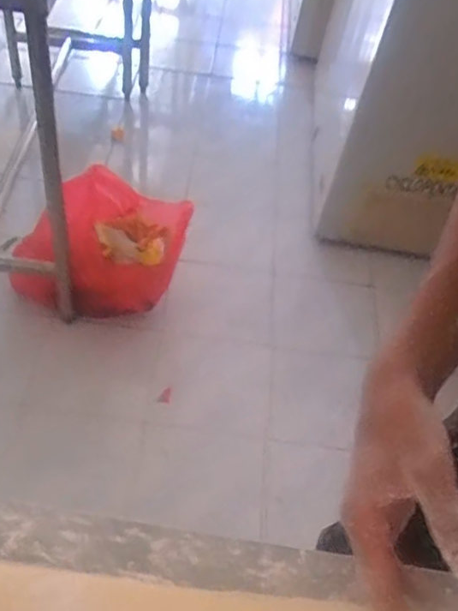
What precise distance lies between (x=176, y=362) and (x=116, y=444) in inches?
11.01

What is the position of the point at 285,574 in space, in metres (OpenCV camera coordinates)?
(0.041, 0.192, 0.405)

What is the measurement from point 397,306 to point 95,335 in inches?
34.86

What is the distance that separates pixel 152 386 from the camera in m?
1.48

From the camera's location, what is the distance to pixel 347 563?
41.2 centimetres

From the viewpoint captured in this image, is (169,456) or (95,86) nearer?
(169,456)

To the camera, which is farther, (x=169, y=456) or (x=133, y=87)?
(x=133, y=87)

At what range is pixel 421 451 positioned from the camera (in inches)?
12.92

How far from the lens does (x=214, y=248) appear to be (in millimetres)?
1803

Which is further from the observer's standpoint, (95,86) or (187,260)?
(95,86)

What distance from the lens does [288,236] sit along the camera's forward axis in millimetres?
1956

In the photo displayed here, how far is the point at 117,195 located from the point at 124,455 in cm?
65.0

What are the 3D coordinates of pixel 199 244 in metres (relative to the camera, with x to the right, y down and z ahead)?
(-0.088, -0.173, 1.766)

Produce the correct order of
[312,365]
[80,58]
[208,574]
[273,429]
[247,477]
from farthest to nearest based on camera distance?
[80,58] → [312,365] → [273,429] → [247,477] → [208,574]

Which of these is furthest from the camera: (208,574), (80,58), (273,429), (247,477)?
(80,58)

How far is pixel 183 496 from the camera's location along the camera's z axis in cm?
124.9

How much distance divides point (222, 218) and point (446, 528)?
161.6 centimetres

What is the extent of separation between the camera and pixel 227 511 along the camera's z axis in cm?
122.9

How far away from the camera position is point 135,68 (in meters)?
2.41

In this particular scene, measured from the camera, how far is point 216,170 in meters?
2.05

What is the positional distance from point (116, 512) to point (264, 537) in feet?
1.05

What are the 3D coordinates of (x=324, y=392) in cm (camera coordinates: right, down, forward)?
(25.0, 23.1, 156.4)

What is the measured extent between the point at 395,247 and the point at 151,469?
1.07 metres
